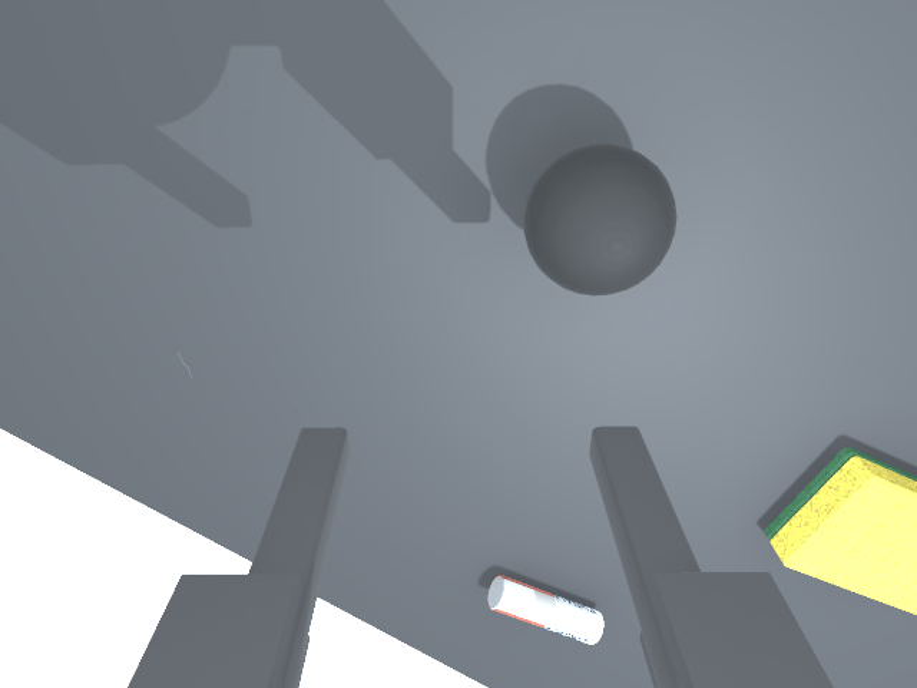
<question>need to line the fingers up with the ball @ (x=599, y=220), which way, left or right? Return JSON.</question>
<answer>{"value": "right"}</answer>
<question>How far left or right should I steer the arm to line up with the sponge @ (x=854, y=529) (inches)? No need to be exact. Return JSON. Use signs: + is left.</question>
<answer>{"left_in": -7}</answer>
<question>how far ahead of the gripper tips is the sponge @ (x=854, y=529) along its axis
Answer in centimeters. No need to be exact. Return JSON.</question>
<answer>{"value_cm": 7}</answer>
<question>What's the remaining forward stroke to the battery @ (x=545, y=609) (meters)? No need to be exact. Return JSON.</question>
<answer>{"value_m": 0.08}</answer>
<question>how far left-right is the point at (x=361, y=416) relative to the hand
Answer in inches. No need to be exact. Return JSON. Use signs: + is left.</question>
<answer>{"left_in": 2}</answer>
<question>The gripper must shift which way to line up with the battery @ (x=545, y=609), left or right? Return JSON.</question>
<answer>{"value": "right"}</answer>
